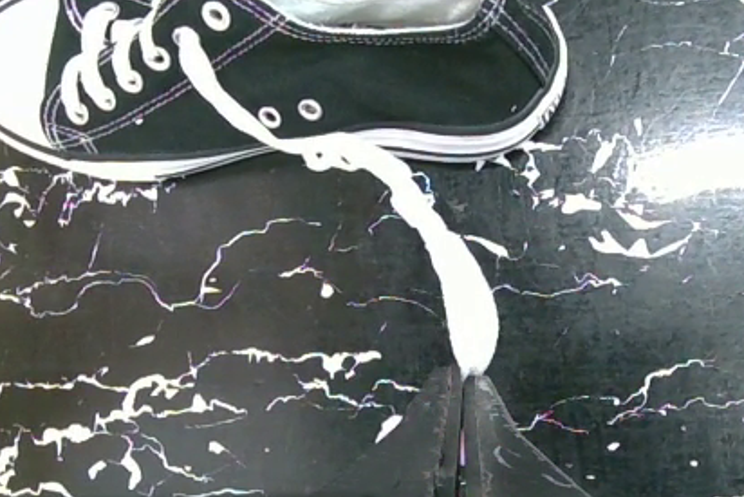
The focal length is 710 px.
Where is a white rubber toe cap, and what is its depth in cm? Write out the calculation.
Location: (8, 49)
Opposite edges: (1, 135), (13, 0)
Size in the image = sqrt((13 - 1)**2 + (135 - 0)**2) = 136 px
Physical size ~ 5.5 cm
Depth = focal length * physical size / size in the image = 710 * 5.5 / 136 = 28.7 cm
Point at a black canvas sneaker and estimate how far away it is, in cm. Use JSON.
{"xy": [441, 67], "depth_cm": 22.4}
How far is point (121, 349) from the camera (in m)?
0.326
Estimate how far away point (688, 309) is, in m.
0.260
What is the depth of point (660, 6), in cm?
25.7
